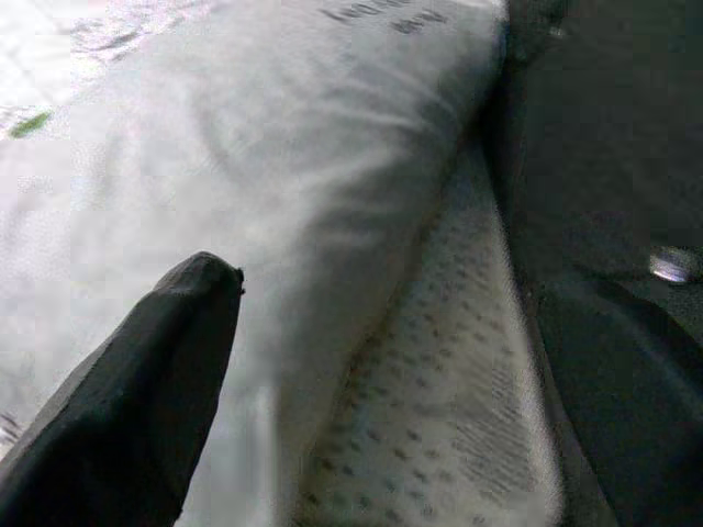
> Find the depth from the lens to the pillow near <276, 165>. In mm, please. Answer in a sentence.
The camera is separated from the pillow near <276, 165> by 271 millimeters.
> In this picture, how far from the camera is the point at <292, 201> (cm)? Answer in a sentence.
Seen from the camera, the point at <292, 201> lies at a depth of 25.8 centimeters.
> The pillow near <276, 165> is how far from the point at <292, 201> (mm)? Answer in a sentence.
The real-world distance between the point at <292, 201> and the pillow near <276, 165> is approximately 29 millimeters.
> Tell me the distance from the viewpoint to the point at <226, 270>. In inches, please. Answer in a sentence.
Looking through the camera, the point at <226, 270> is about 3.8 inches away.
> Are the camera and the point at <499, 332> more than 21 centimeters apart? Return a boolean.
True
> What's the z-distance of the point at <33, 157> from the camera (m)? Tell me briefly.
The point at <33, 157> is at a depth of 0.279 meters.
